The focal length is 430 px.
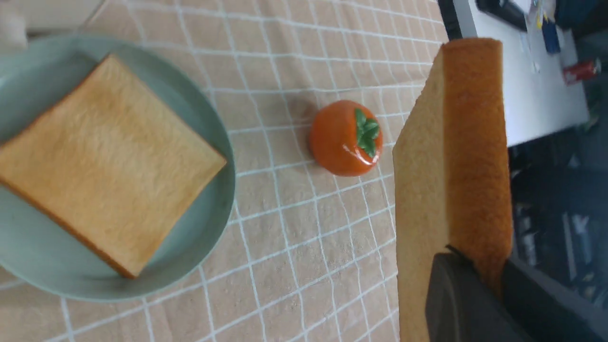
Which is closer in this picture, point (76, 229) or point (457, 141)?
point (457, 141)

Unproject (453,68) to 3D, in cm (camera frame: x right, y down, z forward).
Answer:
(4.0, -3.0, 11.8)

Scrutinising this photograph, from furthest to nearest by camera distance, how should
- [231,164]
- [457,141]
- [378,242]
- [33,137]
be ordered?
[378,242] > [231,164] > [33,137] > [457,141]

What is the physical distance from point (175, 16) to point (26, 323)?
0.810ft

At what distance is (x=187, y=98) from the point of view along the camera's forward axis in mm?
339

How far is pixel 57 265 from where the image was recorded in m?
0.240

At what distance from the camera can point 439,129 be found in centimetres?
12.4

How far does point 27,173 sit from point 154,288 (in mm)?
99

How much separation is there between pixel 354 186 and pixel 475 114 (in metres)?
0.407

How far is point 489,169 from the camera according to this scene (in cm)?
11.3

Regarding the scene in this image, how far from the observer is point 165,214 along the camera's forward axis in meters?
0.277

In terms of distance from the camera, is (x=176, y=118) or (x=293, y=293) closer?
(x=176, y=118)

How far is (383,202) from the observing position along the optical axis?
1.876 ft

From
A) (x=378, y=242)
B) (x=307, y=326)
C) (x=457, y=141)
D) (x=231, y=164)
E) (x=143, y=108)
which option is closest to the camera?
(x=457, y=141)

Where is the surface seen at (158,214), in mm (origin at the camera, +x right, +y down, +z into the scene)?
(-94, 24, 272)

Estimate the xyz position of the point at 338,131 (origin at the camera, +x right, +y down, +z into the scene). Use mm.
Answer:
(31, -44, 416)

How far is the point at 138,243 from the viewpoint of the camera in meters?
0.263

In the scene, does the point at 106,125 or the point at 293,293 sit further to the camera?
the point at 293,293

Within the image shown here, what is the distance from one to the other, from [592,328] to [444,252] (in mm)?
44

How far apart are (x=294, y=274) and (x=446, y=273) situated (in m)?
0.323

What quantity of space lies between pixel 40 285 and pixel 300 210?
0.247m

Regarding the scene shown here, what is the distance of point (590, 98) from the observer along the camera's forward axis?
5.221ft

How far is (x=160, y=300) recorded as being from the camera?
0.962 ft
